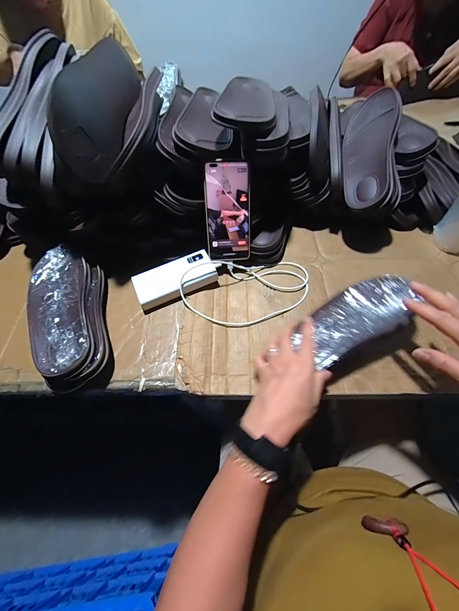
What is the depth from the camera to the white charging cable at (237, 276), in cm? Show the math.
Edges: (178, 290), (308, 293)
True size across the view ≈ 23.8 cm
Size in pixels = √((308 − 178)² + (293 − 290)²) = 130 px
Focal length ≈ 250 px
Depth = focal length × true size / size in pixels = 250 × 23.8 / 130 = 45.8 cm
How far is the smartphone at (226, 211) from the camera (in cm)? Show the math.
Edges: (226, 162), (227, 259)
True size across the view ≈ 17.2 cm
Size in pixels = √((227 − 226)² + (259 − 162)²) = 97 px
Depth = focal length × true size / size in pixels = 250 × 17.2 / 97 = 44.3 cm
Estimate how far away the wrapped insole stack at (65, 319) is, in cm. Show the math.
Edges: (60, 246), (73, 391)
True size across the view ≈ 24.4 cm
Size in pixels = √((73 − 60)² + (391 − 246)²) = 146 px
Depth = focal length × true size / size in pixels = 250 × 24.4 / 146 = 41.8 cm
